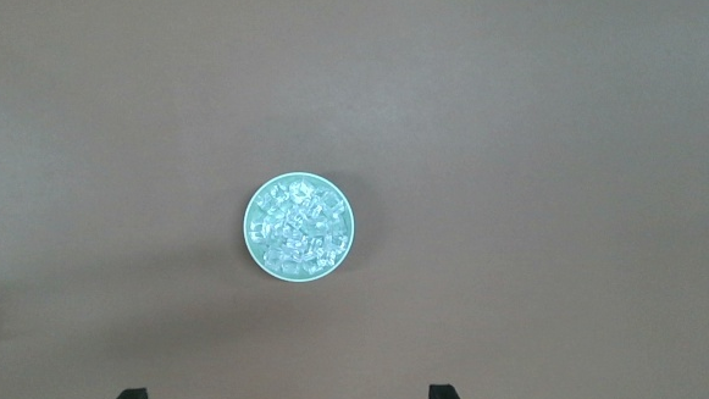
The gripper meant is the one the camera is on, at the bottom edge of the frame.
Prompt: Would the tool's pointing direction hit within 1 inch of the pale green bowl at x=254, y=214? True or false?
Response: false

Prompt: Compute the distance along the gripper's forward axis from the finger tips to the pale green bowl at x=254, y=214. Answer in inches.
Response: 16.6 inches

